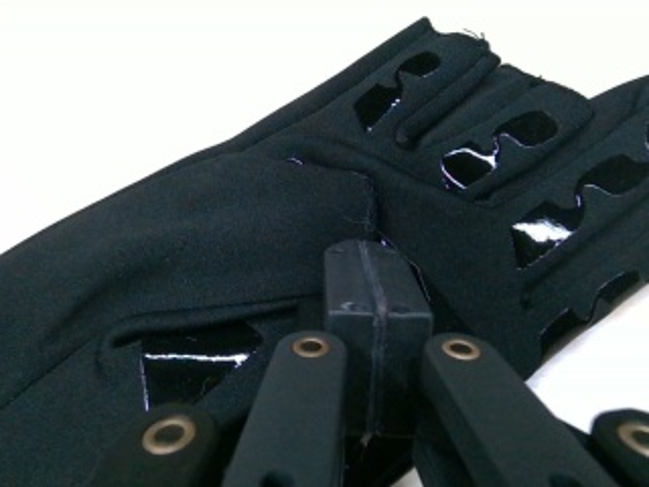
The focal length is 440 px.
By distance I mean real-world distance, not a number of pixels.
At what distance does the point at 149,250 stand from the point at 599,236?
127 millimetres

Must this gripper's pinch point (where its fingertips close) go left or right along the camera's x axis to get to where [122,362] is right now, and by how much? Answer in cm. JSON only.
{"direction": "left", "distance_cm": 6.0}

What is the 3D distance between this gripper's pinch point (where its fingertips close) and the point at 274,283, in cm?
2.5

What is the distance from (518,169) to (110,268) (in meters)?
0.125

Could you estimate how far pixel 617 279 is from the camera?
4.41 inches

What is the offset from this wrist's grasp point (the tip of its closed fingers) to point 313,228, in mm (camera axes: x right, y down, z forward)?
(-10, -11, 22)

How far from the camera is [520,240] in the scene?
0.124 metres

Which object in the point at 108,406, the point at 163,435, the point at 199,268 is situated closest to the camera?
the point at 163,435

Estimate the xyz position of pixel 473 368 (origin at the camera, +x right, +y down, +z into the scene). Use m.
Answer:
(0.022, 0.019, 0.066)

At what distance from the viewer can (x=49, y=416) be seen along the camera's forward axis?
10.8 cm

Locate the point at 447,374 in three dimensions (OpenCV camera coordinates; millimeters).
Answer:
(18, 19, 64)

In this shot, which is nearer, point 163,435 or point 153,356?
point 163,435

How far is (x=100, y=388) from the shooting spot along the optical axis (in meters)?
0.111

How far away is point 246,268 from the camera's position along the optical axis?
128 mm

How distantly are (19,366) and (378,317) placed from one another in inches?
4.05

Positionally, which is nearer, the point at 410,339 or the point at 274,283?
the point at 410,339

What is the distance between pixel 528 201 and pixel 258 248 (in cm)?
8.0

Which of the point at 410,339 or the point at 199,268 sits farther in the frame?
the point at 199,268

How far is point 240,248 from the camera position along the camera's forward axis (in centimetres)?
13.1

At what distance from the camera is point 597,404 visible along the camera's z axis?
0.409 ft

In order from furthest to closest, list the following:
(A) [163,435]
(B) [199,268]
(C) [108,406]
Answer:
(B) [199,268]
(C) [108,406]
(A) [163,435]

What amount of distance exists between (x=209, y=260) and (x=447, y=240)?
7.0cm

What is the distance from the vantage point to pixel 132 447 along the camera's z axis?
0.054 m

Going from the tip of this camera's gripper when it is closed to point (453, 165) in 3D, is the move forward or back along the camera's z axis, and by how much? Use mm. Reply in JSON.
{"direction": "forward", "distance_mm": 29}

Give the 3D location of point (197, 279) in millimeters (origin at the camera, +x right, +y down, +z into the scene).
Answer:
(-37, 10, 127)

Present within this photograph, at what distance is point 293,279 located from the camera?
0.126 m

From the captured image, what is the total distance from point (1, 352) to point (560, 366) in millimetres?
148
